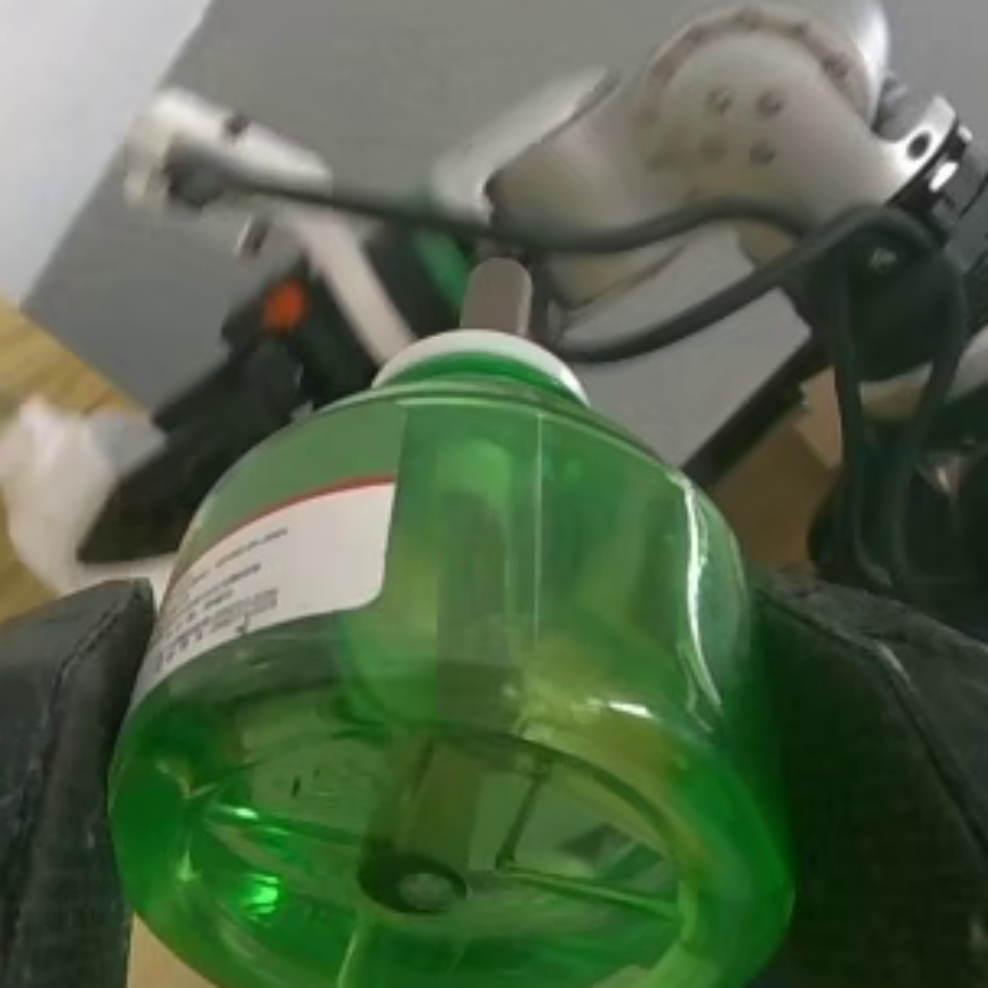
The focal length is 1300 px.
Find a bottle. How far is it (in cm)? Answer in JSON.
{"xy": [445, 803], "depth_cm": 7.9}
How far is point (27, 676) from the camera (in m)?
0.082
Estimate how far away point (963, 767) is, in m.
0.067
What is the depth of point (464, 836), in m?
0.080
